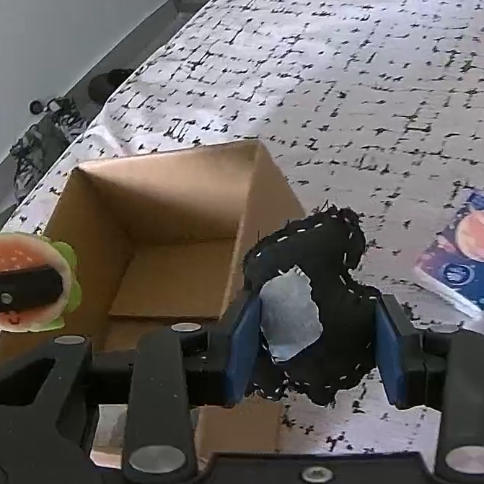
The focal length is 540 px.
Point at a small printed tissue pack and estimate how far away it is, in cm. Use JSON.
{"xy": [475, 257], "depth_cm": 30.6}
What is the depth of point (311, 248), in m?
0.14
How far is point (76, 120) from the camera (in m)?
1.32
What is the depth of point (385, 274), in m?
0.34
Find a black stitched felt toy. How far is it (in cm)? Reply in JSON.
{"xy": [319, 342], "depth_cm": 13.0}
